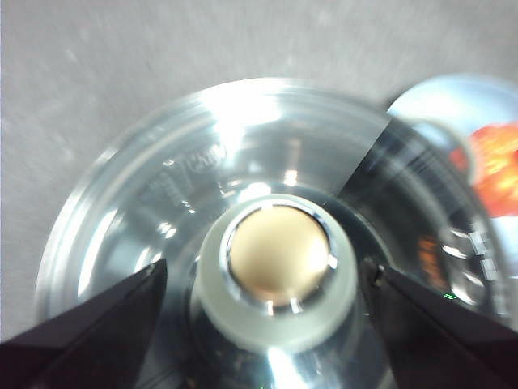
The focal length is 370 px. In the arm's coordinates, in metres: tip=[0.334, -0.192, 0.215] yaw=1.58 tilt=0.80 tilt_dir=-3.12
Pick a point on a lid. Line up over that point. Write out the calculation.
Lid: at (171, 200)
Going straight down, the gripper lands at: (268, 287)
Offset right in the picture: about -0.063 m
Offset up in the picture: about 0.075 m
Picture right, in the arm's axes = (cos(yaw), sin(yaw)) = (cos(1.58), sin(1.58)) = (-0.009, 1.000)
Picture up, in the arm's axes = (-sin(yaw), cos(yaw)) = (-1.000, -0.009)
Move = offset right * picture right + offset up * picture up = -0.063 * (-0.009, 1.000) + 0.075 * (-1.000, -0.009) = (-0.074, -0.064) m
Target = tip + move = (0.334, -0.192) + (-0.074, -0.064) = (0.260, -0.256) m
Distance to move = sqrt((-0.074)^2 + (-0.064)^2) = 0.098 m
Lined up already (within 0.02 m)? 0.098 >= 0.02, so no
